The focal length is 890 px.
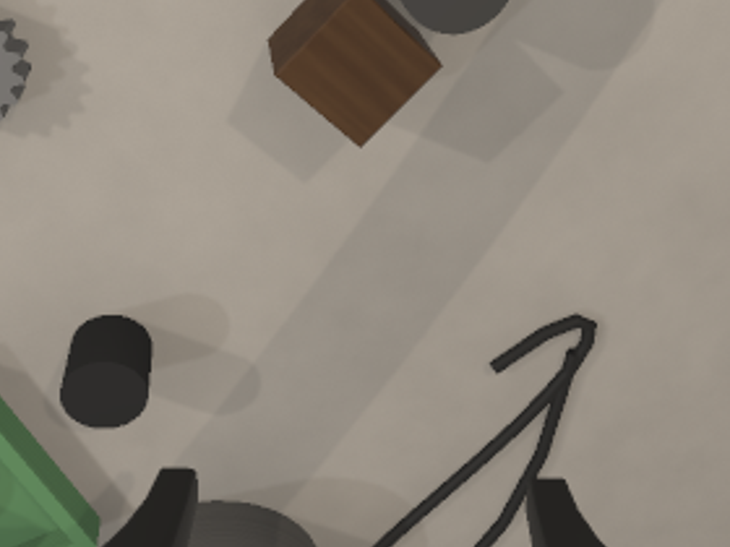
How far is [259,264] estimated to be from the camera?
0.352 metres

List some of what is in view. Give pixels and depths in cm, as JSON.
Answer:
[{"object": "block", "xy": [350, 56], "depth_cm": 27.2}, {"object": "cap", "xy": [108, 373], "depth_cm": 33.2}]

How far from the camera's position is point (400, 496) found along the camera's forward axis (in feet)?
1.422

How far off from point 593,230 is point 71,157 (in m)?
0.208

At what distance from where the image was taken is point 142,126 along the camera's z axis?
313mm

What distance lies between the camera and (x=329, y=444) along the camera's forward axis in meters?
0.409

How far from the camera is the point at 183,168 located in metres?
0.325

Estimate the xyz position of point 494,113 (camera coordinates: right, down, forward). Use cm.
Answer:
(4.9, -6.1, 33.2)

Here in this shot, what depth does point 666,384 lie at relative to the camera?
0.422 m

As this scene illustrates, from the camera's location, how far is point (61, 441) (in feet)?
1.260

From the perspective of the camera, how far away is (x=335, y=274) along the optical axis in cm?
36.0

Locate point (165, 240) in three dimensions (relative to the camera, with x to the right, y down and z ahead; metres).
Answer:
(-0.077, -0.013, 0.340)
